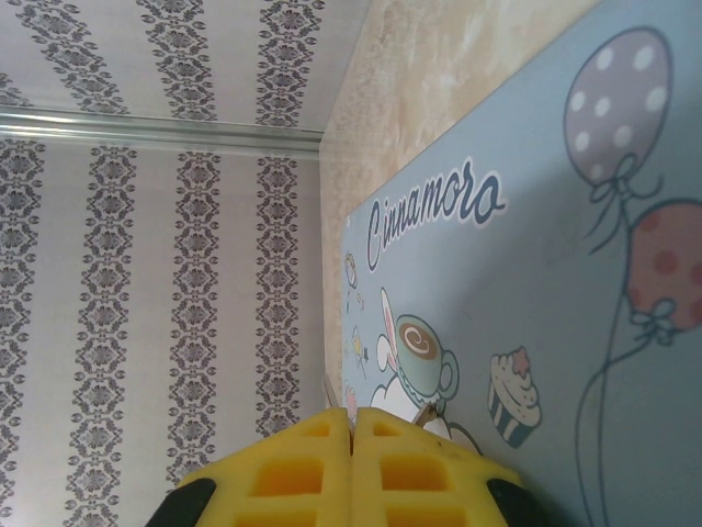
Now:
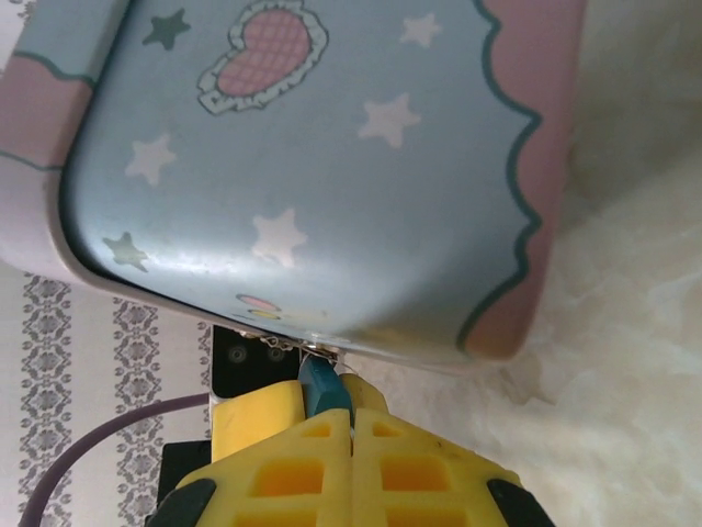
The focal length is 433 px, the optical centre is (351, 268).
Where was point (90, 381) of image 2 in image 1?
[46, 384]
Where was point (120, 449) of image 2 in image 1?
[71, 462]
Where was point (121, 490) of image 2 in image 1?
[68, 507]
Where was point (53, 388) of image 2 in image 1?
[2, 389]
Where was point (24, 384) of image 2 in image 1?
out of view
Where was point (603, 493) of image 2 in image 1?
out of view
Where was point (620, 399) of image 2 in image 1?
out of view
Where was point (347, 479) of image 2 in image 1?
on the gripper
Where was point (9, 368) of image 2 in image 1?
out of view
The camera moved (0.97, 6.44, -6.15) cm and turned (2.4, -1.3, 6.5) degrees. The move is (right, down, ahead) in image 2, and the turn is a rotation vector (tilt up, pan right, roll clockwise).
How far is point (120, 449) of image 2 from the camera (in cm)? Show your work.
Same point in image 1: (71, 462)
Lens distortion: small
Corrected for the turn = (71, 462) rotated by (-2.4, 1.3, -6.5) degrees = (104, 512)
Disparity in y = 512 - 449 = 63 px
Pixels from centre = 512 - 268 = 244 px
Depth = (focal length × move down - pixels from centre × move ahead) / disparity = (433 × 6.44 - 244 × (-6.15)) / 63 = (2788.52 - (-1500.6)) / 63 = 4289.12 / 63 = 68.1 cm
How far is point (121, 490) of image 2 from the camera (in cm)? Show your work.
Same point in image 1: (68, 507)
Lens distortion: small
Corrected for the turn = (68, 507) rotated by (-2.4, 1.3, -6.5) degrees = (105, 558)
Disparity in y = 558 - 490 = 68 px
Pixels from centre = 558 - 268 = 290 px
Depth = (focal length × move down - pixels from centre × move ahead) / disparity = (433 × 6.44 - 290 × (-6.15)) / 68 = (2788.52 - (-1783.5)) / 68 = 4572.02 / 68 = 67.2 cm
